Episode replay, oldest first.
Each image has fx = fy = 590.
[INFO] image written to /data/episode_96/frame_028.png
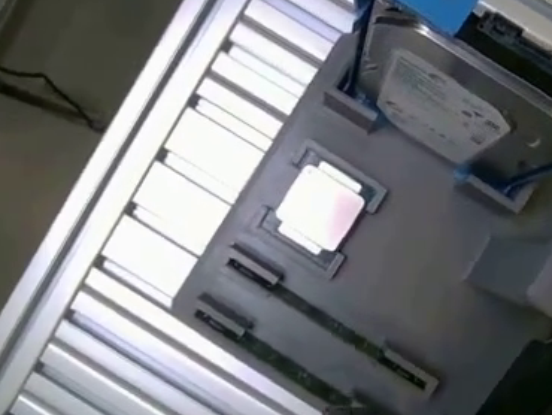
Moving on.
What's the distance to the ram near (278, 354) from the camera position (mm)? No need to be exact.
358 mm

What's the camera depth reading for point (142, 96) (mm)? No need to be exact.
379 mm

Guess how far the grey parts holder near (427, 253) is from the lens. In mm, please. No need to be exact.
352 mm

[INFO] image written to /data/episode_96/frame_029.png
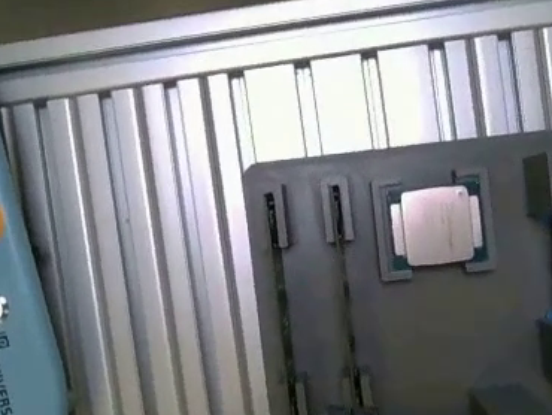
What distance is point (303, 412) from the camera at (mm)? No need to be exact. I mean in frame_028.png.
361 mm

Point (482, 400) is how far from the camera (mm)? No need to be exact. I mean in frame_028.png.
343 mm

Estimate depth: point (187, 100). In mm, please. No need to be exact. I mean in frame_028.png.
379 mm

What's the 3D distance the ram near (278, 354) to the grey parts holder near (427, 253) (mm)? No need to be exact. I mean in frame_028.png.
110 mm

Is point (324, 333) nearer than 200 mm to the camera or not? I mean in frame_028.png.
no

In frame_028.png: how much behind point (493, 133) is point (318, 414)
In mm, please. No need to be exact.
99 mm

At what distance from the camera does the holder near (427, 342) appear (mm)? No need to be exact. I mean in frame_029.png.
332 mm

